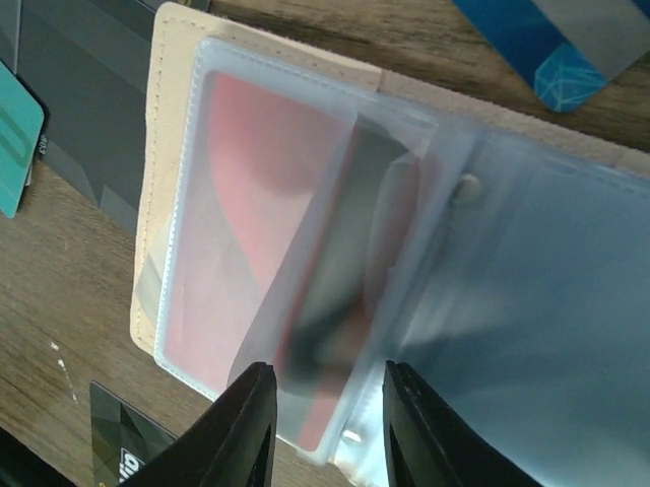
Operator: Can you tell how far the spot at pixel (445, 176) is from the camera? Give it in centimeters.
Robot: 7.4 centimeters
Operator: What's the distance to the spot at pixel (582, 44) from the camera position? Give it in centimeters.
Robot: 6.4 centimeters
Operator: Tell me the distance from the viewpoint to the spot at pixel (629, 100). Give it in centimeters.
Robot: 6.5 centimeters
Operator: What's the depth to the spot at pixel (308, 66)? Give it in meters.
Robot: 0.079 meters
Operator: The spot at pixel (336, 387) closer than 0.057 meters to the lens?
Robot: no
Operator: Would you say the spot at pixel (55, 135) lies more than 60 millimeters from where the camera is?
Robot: yes
